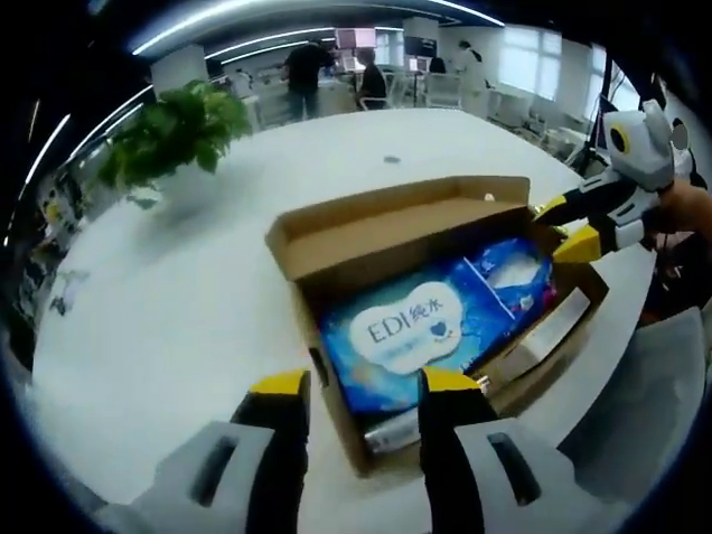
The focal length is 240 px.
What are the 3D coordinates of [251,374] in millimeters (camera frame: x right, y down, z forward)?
(-114, 115, 219)

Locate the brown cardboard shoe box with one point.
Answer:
(345, 419)

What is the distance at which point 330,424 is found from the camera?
7.25 inches

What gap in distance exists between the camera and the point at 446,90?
2.415m

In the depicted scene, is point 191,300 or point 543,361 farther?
point 191,300

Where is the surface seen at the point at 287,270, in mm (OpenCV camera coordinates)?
(-57, 3, 192)

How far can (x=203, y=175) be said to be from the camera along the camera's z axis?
40.4 centimetres

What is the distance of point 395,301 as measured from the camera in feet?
0.734

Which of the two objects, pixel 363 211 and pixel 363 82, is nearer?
pixel 363 211

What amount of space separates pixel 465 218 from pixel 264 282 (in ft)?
0.843

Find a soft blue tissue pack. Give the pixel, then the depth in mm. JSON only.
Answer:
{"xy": [406, 335], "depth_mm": 202}

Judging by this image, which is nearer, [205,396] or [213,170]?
[205,396]

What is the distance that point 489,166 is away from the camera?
49.9 centimetres

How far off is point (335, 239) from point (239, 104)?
1.427ft

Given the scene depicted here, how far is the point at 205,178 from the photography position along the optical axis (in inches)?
16.33

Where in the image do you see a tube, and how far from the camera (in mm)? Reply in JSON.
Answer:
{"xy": [390, 430], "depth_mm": 152}

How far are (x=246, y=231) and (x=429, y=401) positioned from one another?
15.27 inches

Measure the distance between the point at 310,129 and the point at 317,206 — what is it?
615 millimetres

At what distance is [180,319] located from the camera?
26.6cm

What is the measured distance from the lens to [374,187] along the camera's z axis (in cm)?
43.4
